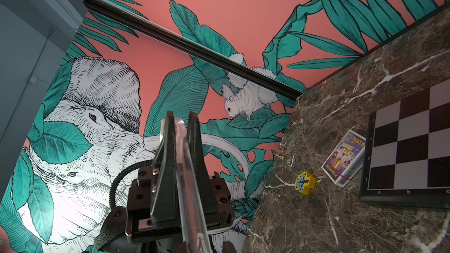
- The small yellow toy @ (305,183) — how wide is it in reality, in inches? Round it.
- 2 in
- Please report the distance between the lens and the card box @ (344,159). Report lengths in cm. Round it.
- 33 cm
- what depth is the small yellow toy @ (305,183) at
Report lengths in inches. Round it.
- 16 in
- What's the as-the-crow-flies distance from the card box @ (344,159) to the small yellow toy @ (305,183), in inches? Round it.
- 4 in
